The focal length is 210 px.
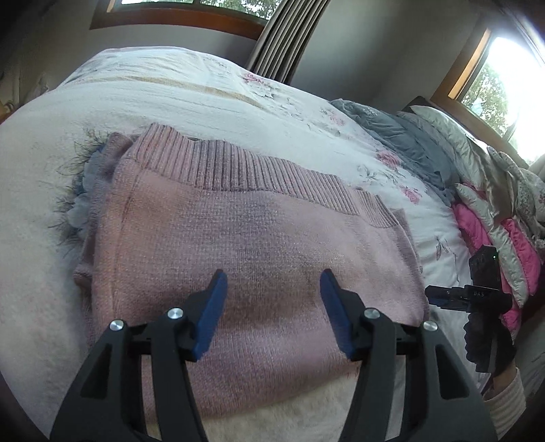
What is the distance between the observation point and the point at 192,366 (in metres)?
0.106

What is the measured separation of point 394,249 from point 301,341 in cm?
23.8

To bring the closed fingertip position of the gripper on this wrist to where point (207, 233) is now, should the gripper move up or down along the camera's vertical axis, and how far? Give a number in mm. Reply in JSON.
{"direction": "up", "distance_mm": 27}

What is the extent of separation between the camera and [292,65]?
1.241 m

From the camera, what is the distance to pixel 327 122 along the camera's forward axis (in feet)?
2.477

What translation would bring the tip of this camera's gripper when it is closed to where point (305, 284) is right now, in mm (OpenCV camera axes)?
(25, 14, 34)

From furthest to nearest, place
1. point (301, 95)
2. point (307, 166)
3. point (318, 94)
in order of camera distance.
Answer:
point (318, 94) → point (301, 95) → point (307, 166)

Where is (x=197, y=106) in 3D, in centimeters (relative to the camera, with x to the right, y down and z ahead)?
(-13.5, -20.6, 31.0)

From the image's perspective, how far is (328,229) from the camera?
22.3 cm

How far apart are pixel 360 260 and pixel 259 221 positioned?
126mm

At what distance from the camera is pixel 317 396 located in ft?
0.403

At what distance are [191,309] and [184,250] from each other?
7.3cm

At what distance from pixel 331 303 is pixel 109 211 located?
15.5cm

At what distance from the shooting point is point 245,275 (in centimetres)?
14.8

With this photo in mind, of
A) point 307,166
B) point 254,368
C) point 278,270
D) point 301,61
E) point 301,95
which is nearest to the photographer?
point 254,368

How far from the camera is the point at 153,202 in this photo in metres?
0.150

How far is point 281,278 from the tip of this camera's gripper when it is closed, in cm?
2.9

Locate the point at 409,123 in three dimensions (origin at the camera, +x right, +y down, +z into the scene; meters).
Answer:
(0.794, -0.584, 0.936)

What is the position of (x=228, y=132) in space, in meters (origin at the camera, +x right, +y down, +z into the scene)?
(-0.069, -0.139, 0.293)

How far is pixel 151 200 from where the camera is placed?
0.489 ft

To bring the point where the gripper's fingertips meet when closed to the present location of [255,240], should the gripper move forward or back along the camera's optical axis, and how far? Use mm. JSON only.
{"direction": "forward", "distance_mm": 42}

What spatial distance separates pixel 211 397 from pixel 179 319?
3.13 inches

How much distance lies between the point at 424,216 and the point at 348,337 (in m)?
0.557

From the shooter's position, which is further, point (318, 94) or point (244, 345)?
point (318, 94)

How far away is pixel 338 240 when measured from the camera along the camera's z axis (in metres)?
0.220

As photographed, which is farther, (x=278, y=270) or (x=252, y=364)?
(x=278, y=270)

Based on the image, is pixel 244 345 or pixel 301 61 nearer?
pixel 244 345
